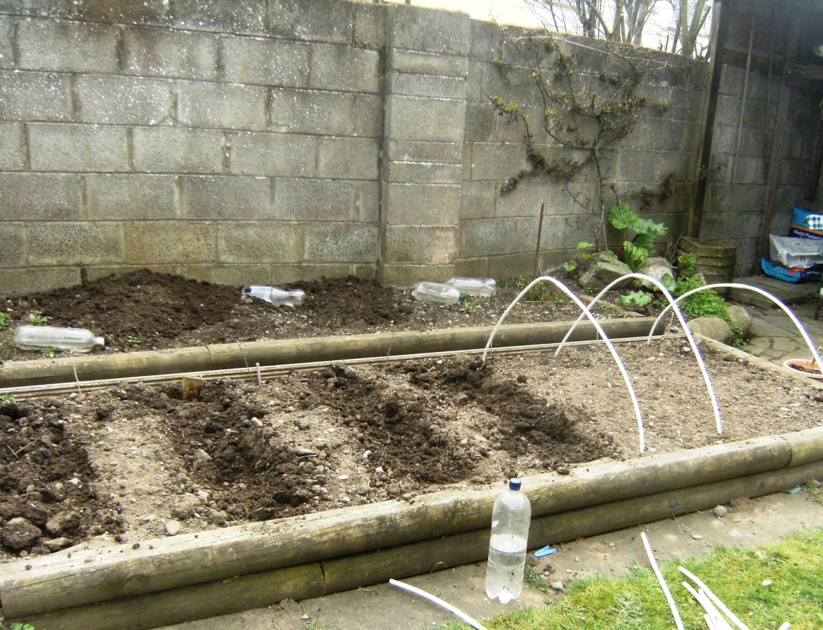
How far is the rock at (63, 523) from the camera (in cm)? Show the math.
Edge pixels: (45, 528), (80, 518)
Real size: about 13.9 cm
Size in pixels = sqrt((80 - 45)^2 + (528 - 518)^2) = 36 px
Focal length: about 690 px
Depth = focal length * real size / size in pixels = 690 * 13.9 / 36 = 266.4 cm
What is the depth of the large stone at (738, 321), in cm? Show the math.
Edge pixels: (728, 304), (747, 332)
Real size: about 31.6 cm
Size in pixels = sqrt((747 - 728)^2 + (332 - 304)^2) = 34 px
Depth = focal length * real size / size in pixels = 690 * 31.6 / 34 = 641.3 cm
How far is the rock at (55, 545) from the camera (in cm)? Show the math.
Edge pixels: (43, 547), (72, 541)
Real size: about 10.9 cm
Size in pixels = sqrt((72 - 43)^2 + (547 - 541)^2) = 30 px
Depth = focal length * real size / size in pixels = 690 * 10.9 / 30 = 250.7 cm
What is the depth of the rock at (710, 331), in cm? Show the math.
Edge pixels: (689, 321), (732, 336)
Real size: about 38.3 cm
Size in pixels = sqrt((732 - 689)^2 + (336 - 321)^2) = 46 px
Depth = focal length * real size / size in pixels = 690 * 38.3 / 46 = 574.5 cm
